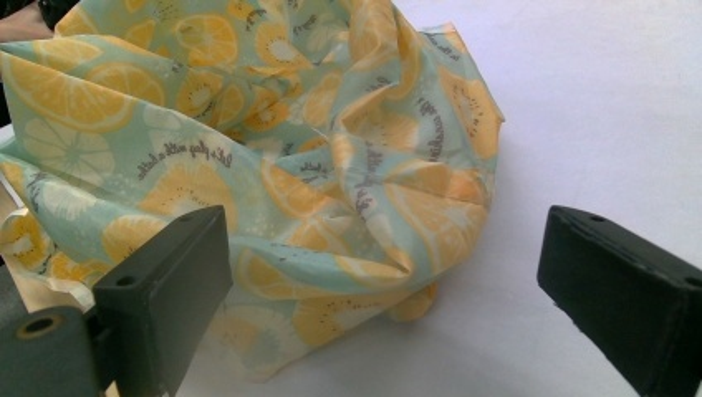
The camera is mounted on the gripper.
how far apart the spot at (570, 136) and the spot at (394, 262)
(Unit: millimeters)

The distance is about 183 mm.

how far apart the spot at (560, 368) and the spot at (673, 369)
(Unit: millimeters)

The distance is about 90 mm.

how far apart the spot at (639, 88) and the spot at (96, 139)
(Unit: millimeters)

The distance is about 336 mm.

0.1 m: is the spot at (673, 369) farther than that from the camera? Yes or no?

No

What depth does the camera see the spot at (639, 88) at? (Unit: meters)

Maybe 0.245 m.

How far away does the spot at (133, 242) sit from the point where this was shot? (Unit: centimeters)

Close to 11.3 cm.

